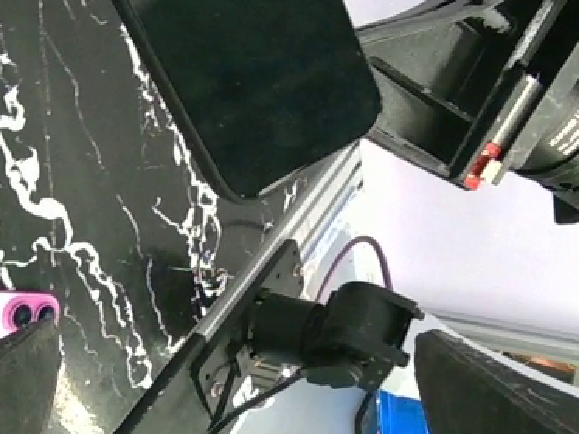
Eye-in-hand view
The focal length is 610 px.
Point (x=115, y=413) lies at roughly 419 mm from the camera.
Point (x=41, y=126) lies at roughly 340 mm from the camera.
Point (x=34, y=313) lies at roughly 333 mm from the camera.
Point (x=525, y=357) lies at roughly 816 mm from the camera.
